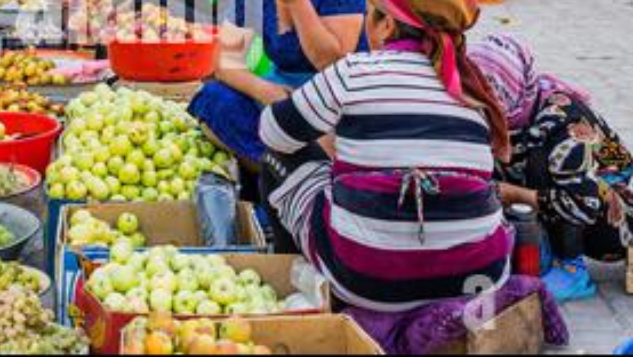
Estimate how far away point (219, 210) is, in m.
4.758
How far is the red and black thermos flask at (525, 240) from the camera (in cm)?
496.9
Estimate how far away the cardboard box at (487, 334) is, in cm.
434.8
